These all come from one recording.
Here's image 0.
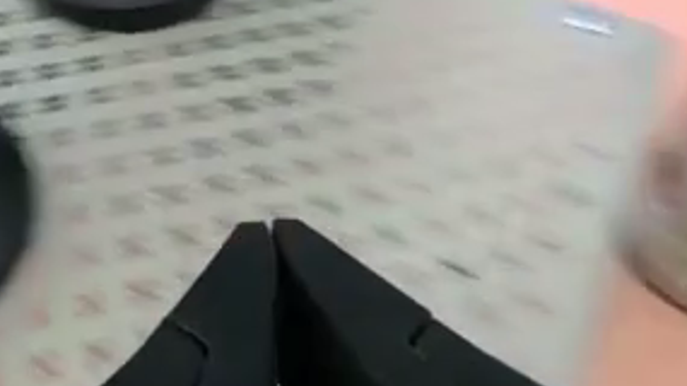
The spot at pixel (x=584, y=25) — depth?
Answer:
approximately 0.234 m
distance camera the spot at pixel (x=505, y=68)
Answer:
approximately 0.220 m
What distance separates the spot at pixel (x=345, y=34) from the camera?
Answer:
approximately 0.219 m
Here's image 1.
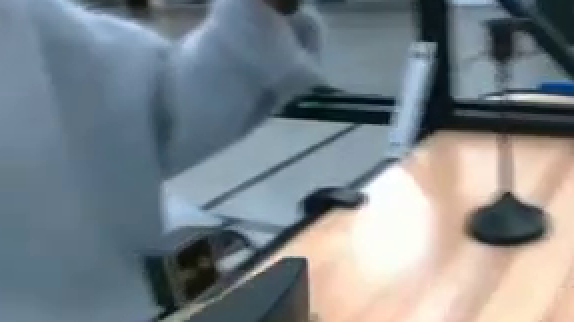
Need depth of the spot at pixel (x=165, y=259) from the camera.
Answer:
approximately 0.471 m
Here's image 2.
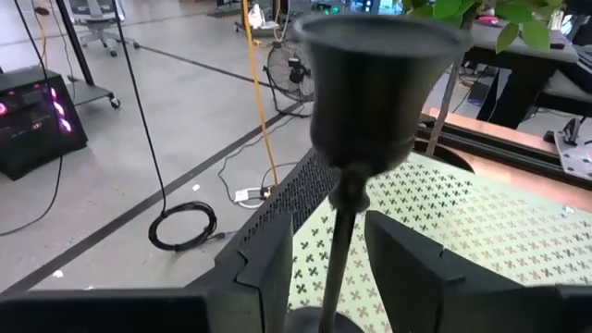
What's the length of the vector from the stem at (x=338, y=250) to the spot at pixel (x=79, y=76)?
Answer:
approximately 3.219 m
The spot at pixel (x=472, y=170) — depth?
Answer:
approximately 0.391 m
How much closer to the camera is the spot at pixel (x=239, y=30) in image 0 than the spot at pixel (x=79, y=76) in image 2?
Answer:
2.338 m
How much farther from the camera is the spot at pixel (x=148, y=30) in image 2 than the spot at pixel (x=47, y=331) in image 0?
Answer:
4.061 m
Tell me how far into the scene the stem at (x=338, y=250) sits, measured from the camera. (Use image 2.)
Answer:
approximately 0.092 m
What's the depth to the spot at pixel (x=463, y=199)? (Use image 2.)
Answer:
approximately 0.282 m
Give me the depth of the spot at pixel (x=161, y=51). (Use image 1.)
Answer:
approximately 0.546 m
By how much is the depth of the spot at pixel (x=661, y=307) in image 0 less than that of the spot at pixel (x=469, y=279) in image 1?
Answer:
0.102 m
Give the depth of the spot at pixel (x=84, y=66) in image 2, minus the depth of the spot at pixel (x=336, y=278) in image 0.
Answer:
2.305 m
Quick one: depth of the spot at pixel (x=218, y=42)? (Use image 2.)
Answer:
approximately 3.946 m
